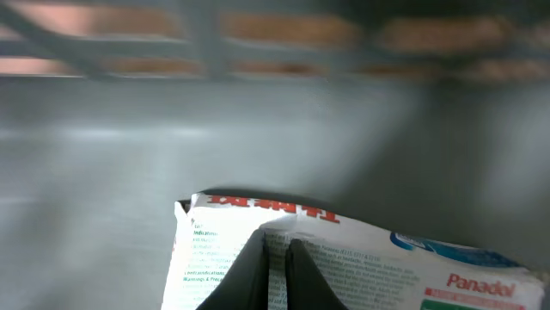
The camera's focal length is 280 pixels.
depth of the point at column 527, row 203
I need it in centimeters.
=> About 12.0 centimeters.
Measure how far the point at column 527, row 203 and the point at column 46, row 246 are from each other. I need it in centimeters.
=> About 19.9 centimeters.
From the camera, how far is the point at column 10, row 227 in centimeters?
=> About 10.4 centimeters.
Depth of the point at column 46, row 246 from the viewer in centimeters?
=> About 10.6 centimeters.
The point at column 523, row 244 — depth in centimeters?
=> About 12.1 centimeters.
